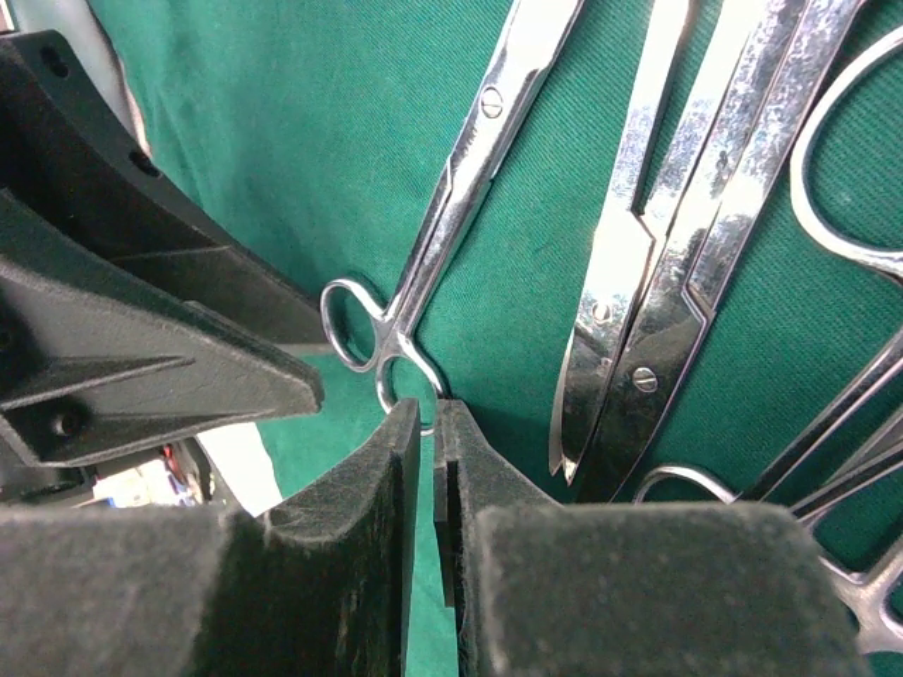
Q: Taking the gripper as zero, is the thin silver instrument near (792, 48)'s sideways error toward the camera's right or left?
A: right
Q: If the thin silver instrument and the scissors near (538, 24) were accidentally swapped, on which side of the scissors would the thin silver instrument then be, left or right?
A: left
